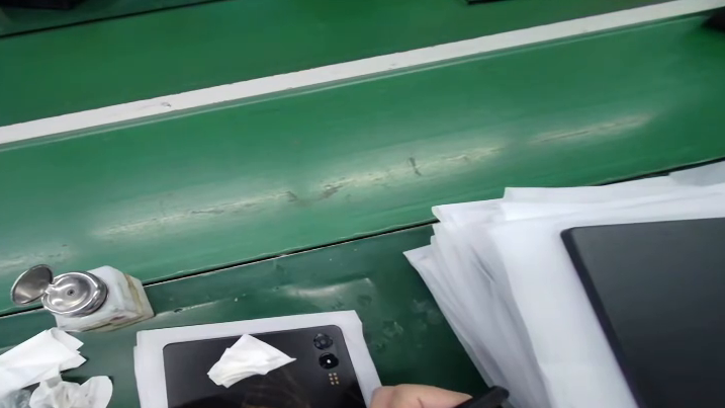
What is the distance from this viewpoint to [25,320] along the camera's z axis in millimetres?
193

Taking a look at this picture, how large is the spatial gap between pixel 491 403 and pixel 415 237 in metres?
0.199

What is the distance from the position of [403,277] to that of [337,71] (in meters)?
0.384

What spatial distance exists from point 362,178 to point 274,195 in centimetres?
10.6

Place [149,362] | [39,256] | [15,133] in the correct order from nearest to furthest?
1. [149,362]
2. [39,256]
3. [15,133]

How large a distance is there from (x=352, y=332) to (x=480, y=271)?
0.122 meters

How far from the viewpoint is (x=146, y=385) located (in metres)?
0.202

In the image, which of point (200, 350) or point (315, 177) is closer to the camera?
point (200, 350)

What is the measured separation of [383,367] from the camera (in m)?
0.294

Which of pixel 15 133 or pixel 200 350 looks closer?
pixel 200 350

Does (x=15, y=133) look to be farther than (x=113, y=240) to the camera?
Yes

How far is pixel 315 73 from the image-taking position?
1.635 ft

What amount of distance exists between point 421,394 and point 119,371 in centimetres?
24.1

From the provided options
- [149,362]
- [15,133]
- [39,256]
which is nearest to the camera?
[149,362]

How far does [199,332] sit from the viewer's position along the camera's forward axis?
237 mm

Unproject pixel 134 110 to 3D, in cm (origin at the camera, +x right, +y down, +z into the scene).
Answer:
(-29.8, -17.9, 38.7)

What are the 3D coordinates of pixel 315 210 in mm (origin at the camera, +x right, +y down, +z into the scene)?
(-49, 9, 372)

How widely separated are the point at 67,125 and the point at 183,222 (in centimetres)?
25.8

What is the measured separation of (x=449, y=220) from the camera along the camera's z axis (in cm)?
33.0

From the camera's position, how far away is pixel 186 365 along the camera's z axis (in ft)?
0.709

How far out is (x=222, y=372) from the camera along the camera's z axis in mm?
221

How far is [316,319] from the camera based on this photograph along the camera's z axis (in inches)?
11.10

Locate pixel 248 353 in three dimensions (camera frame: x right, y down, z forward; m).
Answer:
(-0.084, 0.162, 0.237)
